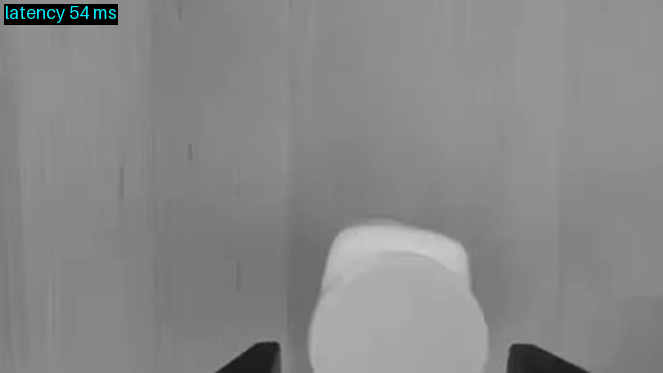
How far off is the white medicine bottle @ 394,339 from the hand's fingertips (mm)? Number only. 25
